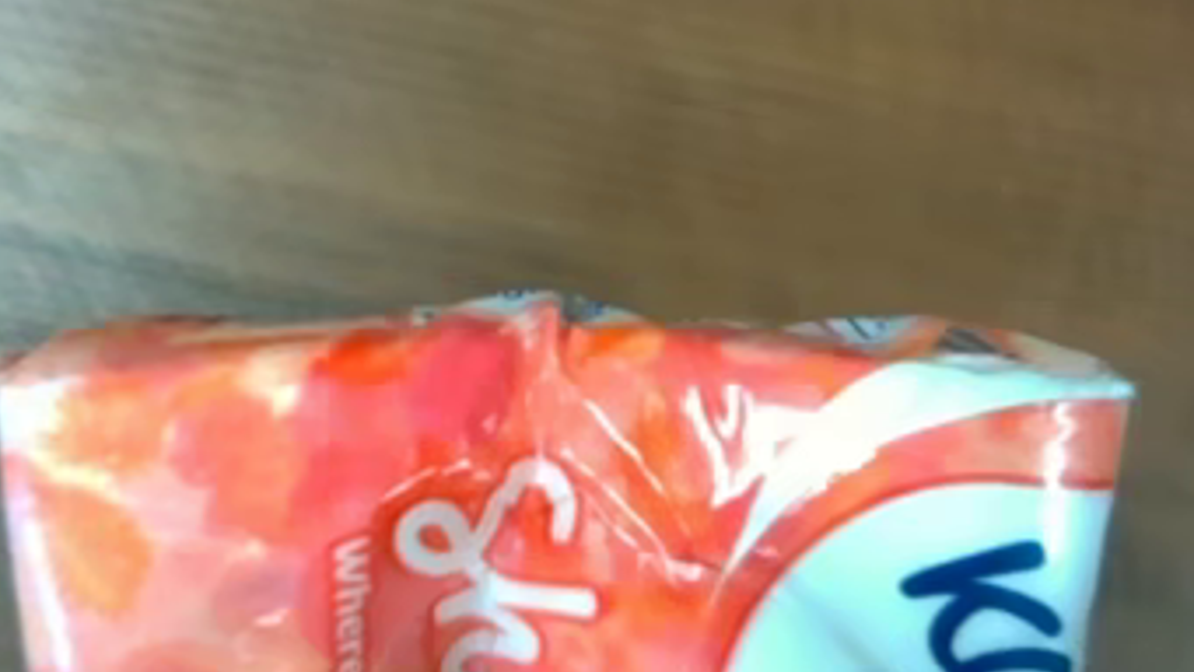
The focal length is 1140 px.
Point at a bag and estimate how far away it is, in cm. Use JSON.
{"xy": [558, 603], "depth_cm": 7.0}
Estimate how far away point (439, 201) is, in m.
0.131
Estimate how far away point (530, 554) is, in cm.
7.1
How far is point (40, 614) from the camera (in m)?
0.067
